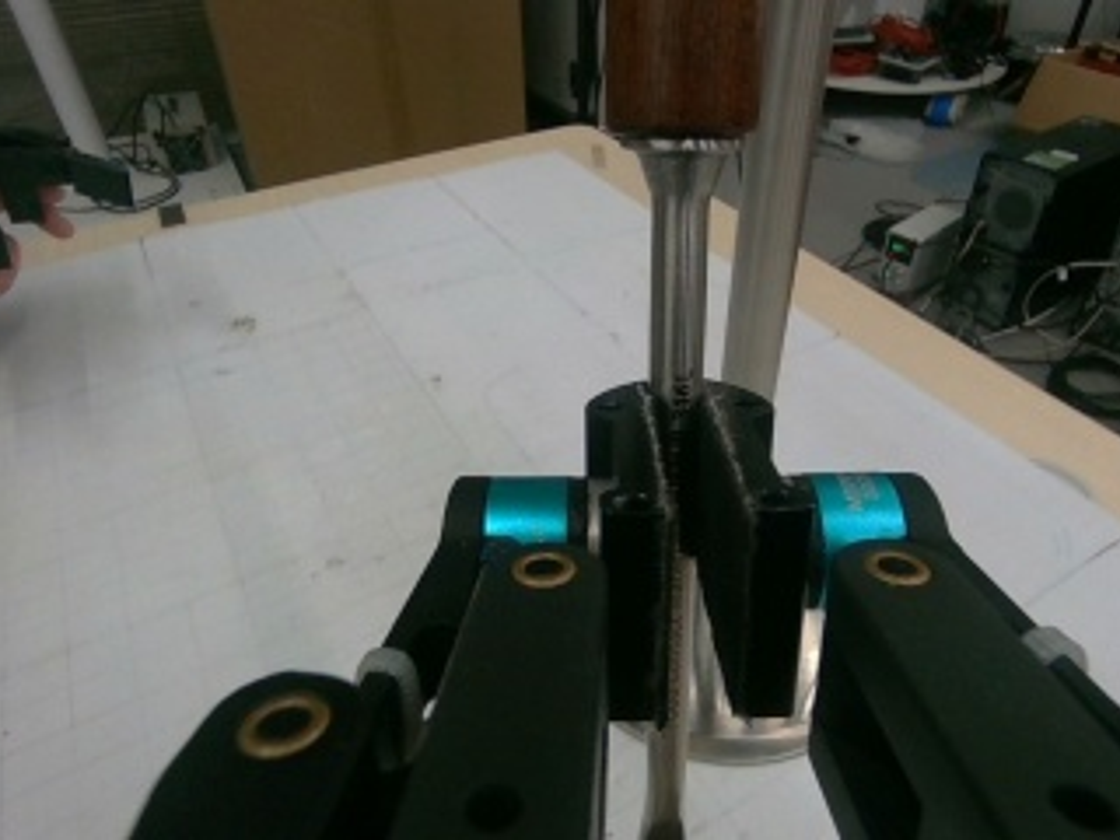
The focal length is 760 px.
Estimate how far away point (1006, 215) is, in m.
1.567
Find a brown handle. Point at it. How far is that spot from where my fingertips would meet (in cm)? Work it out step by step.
Where the fingertips would meet: at (654, 463), depth: about 11.2 cm
Brown handle: at (680, 43), depth: about 8.6 cm
Ahead = object depth - fingertip depth = 8.6 - 11.2 = -2.6 cm
Right of the fingertips: about 0.1 cm
Down from the fingertips: about -4.9 cm
Straight-line distance = sqrt(ahead^2 + right^2 + down^2) = sqrt((-2.6)^2 + 0.1^2 + (-4.9)^2) = 5.5 cm
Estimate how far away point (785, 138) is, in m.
0.197
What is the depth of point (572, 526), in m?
0.085
